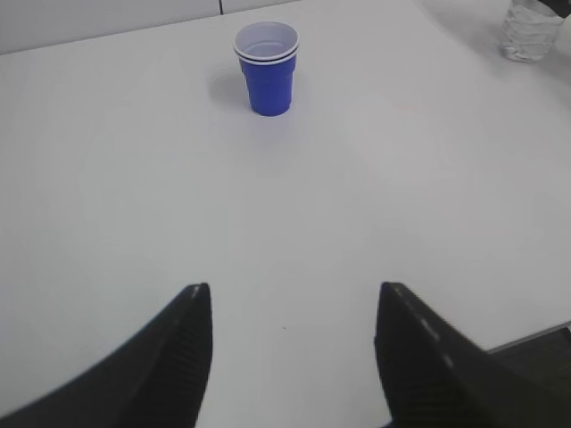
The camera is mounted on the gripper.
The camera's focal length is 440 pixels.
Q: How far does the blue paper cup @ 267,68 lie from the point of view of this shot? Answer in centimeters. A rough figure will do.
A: 47 cm
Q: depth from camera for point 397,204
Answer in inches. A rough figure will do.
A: 17 in
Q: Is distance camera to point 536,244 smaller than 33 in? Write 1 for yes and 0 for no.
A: 1
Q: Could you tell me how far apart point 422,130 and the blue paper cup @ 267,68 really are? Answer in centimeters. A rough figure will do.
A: 19 cm
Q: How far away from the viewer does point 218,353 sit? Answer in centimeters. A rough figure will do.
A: 35 cm
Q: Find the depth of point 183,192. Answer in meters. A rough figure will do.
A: 0.45 m
